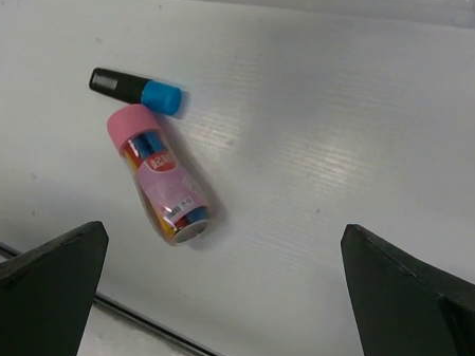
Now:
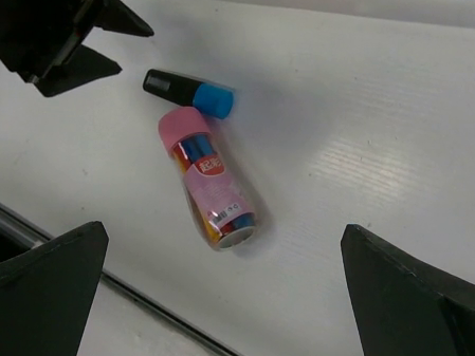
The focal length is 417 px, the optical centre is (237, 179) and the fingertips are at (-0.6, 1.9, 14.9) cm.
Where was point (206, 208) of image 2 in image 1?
[159, 205]
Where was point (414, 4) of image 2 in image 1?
out of view
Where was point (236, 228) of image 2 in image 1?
[190, 222]
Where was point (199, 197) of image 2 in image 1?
[152, 193]
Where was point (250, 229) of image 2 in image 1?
[204, 223]
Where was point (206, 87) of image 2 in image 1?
[154, 84]
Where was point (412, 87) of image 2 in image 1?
[350, 77]
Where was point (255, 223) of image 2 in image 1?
[209, 216]
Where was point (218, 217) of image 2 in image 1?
[172, 212]
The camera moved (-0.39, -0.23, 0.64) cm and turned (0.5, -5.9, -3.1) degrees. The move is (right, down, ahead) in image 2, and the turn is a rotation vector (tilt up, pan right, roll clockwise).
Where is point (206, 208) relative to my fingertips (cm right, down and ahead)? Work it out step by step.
Same point in image 1: (159, 205)
Lens distortion: small
Without the rotation = (159, 205) rotated by (-0.5, 5.9, 3.1) degrees = (201, 205)
Shift in x = 201 - 206 = -5 px, too small to triangulate
Depth by eye ≈ 32.1 cm
Right of the camera = (x - centre x) × depth / focal length = (206 - 237) × 32.1 / 417 = -2.4 cm
Down from the camera = (y - centre y) × depth / focal length = (208 - 179) × 32.1 / 417 = 2.2 cm
Offset = (right, down, depth) - fingertips = (-2.4, 2.2, 32.1) - (-0.6, 1.9, 14.9) = (-1.8, 0.3, 17.2) cm
Between the fingers? no
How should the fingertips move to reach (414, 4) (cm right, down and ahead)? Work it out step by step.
Same point in image 1: out of view, so can't triangulate
Depth by eye ≈ 28.6 cm
Right of the camera ≈ 12.2 cm
Down from the camera ≈ -12.2 cm
Offset = (right, down, depth) - fingertips = (12.2, -12.2, 28.6) - (-0.6, 1.9, 14.9) = (12.8, -14.1, 13.7) cm
Between the fingers? no
